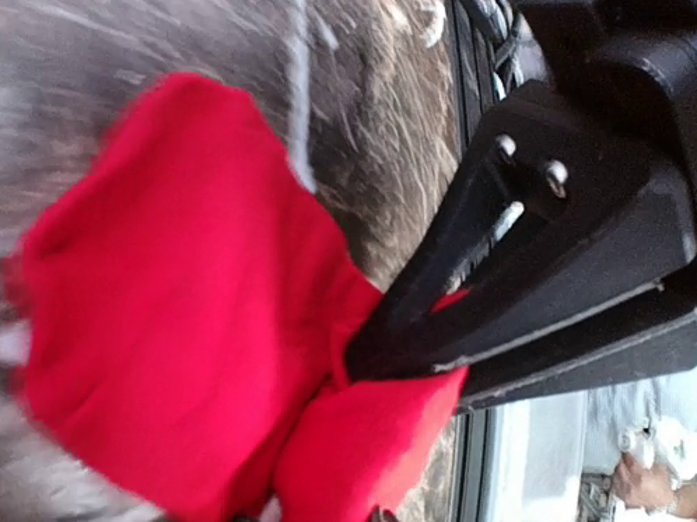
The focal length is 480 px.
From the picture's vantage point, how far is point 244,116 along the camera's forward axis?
0.10m

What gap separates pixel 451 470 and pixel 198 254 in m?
0.16

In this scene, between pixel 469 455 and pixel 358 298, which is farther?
pixel 469 455

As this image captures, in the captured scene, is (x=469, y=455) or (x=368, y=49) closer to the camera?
(x=368, y=49)

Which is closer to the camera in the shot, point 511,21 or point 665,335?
point 665,335

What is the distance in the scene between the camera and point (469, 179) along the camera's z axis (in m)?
0.11

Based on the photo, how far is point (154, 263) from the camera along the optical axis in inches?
3.13

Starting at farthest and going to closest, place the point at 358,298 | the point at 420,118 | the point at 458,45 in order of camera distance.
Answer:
the point at 458,45
the point at 420,118
the point at 358,298

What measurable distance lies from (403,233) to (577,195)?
0.287 ft

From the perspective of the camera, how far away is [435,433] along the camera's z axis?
0.10 meters

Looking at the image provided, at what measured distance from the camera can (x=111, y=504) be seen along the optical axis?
0.07 m

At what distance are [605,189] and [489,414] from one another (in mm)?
186

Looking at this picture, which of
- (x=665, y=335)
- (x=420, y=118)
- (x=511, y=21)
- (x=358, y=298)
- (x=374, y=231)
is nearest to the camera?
(x=665, y=335)

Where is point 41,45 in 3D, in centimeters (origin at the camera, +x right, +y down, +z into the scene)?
(-5.1, -3.8, 6.4)

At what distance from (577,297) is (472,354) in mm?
24

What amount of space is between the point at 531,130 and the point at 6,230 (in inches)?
4.15

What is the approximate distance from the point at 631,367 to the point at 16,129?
0.403 feet

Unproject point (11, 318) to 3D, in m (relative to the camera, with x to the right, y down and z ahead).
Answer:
(-0.050, 0.008, 0.059)

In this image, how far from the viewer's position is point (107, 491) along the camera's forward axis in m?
0.07

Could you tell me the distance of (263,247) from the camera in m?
0.10

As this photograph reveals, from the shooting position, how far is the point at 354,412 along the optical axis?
0.09 metres

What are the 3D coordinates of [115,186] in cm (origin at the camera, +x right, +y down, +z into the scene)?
(-4.0, -1.3, 7.5)

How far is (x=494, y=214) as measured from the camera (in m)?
0.11
